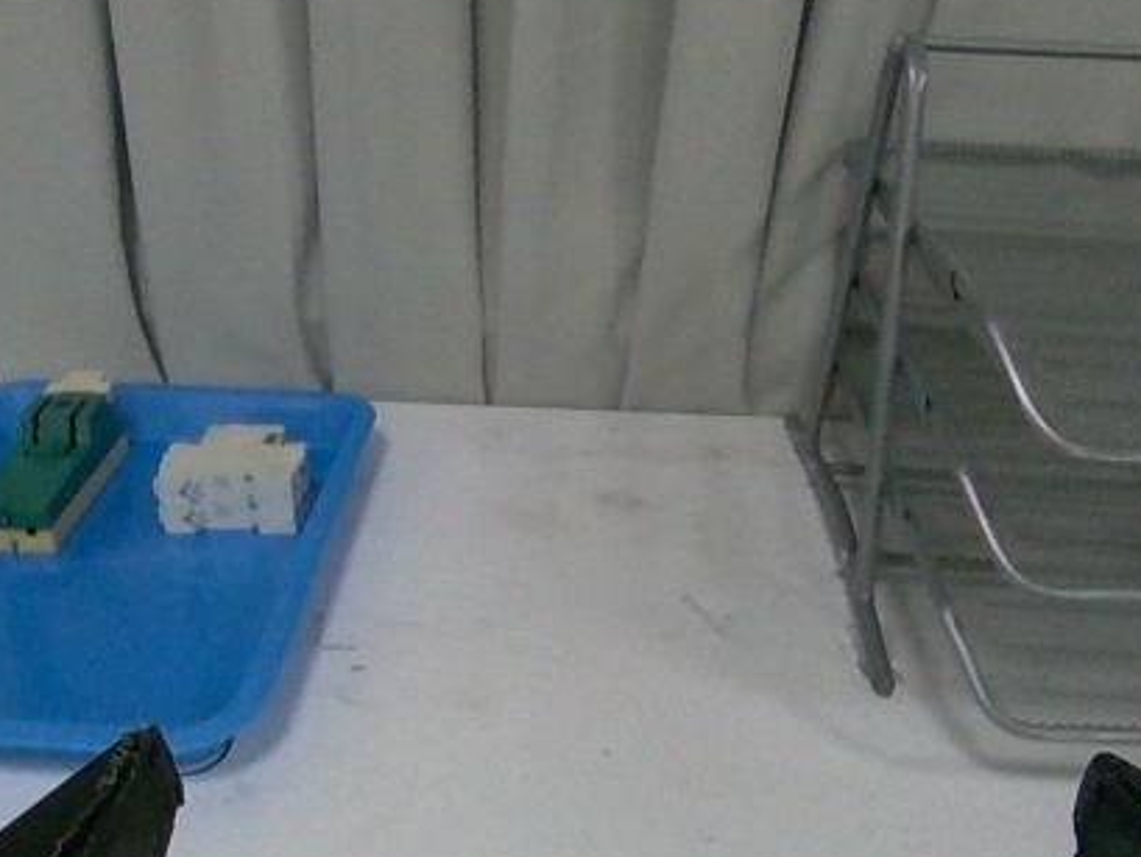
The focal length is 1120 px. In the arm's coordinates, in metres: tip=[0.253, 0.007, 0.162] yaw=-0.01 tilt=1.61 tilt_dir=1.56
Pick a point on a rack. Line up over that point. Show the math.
Rack: at (891, 358)
Going straight down, the gripper lands: below the picture
Offset right in the picture ≈ 0.169 m
Offset up in the picture ≈ 0.391 m
Picture right, in the arm's axes = (cos(yaw), sin(yaw)) = (cos(-0.01), sin(-0.01)) = (1.000, -0.010)
Picture up, in the arm's axes = (-sin(yaw), cos(yaw)) = (0.010, 1.000)
Move = offset right × picture right + offset up × picture up = 0.169 × (1.000, -0.010) + 0.391 × (0.010, 1.000) = (0.173, 0.389) m
New position = tip + move = (0.253, 0.007) + (0.173, 0.389) = (0.426, 0.396) m
Length of the move = √(0.173² + 0.389²) = 0.426 m
Lined up already (within 0.02 m)? 0.426 ≥ 0.02, so no
